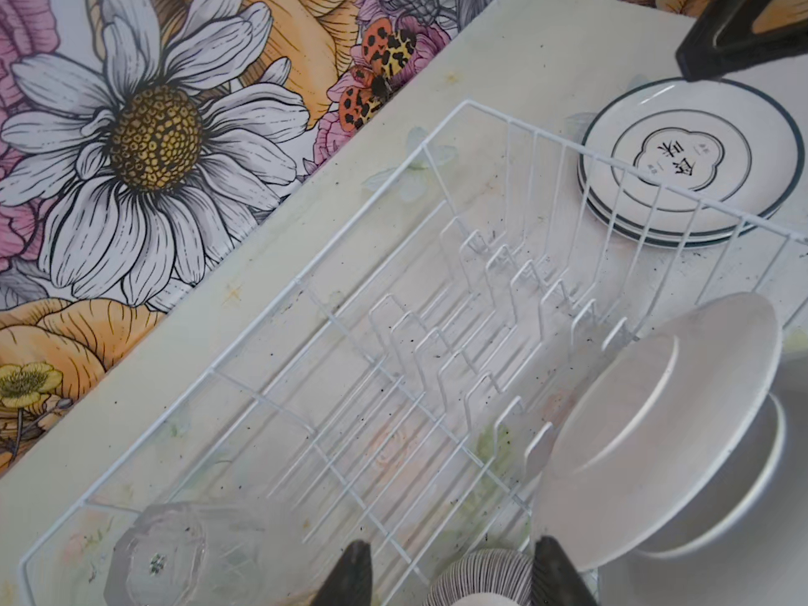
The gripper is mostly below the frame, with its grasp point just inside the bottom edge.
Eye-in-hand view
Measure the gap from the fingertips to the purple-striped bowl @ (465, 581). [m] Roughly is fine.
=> 0.17 m, roughly.
